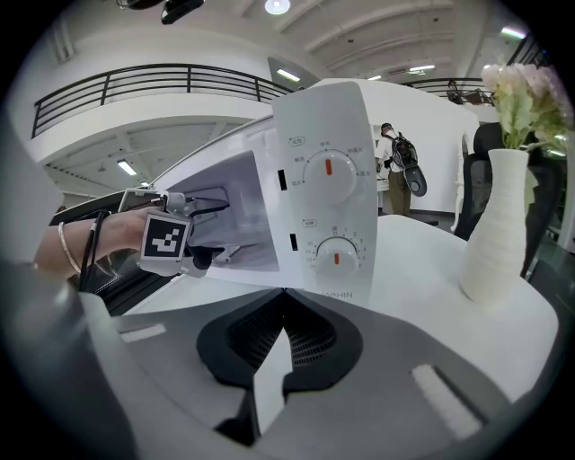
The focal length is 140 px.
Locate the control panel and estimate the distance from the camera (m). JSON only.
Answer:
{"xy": [328, 216], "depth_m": 0.117}

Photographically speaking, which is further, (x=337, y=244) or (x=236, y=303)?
(x=337, y=244)

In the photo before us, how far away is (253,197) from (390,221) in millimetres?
494

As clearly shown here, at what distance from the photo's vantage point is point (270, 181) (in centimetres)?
15.2

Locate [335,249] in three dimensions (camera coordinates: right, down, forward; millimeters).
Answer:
(42, 20, 117)

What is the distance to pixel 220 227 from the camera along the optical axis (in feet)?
1.478

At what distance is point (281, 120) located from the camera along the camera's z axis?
98 millimetres

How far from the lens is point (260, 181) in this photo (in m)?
0.154

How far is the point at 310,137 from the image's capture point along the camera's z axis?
0.319 feet

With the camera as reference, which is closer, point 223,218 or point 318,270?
point 318,270

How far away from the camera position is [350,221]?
11.3cm

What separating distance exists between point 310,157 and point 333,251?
3.22 inches

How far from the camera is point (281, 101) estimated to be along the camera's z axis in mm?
91

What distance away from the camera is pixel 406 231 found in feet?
1.099

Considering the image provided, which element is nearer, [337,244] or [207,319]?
[207,319]

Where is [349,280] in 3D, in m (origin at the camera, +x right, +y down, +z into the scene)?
(0.066, 0.060, 0.136)

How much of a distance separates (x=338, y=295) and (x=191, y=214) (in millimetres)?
236

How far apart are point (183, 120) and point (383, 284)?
9.986ft
